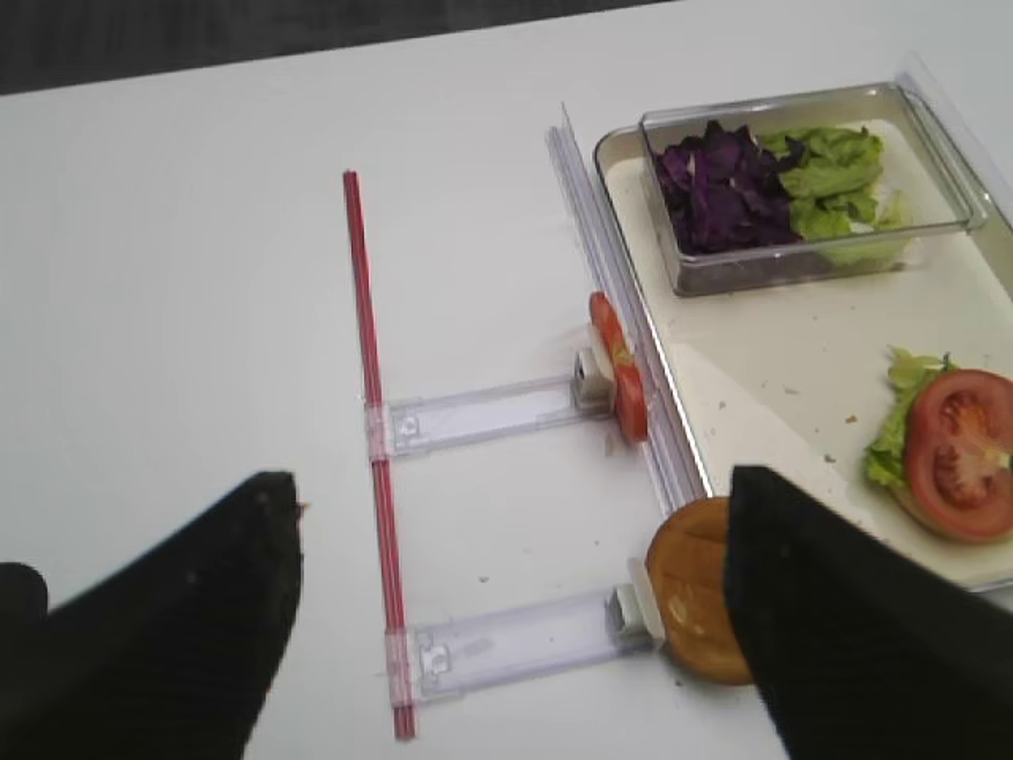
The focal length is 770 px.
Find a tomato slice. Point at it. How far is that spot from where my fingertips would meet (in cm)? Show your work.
Where the fingertips would meet: at (515, 521), depth ≈ 12.1 cm
Tomato slice: at (958, 444), depth ≈ 42.8 cm
Forward = object depth − fingertip depth = 42.8 − 12.1 = 30.7 cm
Right of the fingertips ≈ 24.5 cm
Down from the fingertips ≈ 2.8 cm
Distance = √(forward² + right² + down²) = √(30.7² + 24.5² + 2.8²) = 39.4 cm
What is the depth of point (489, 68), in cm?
66.2
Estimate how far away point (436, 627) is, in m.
0.423
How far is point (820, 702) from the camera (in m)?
0.089
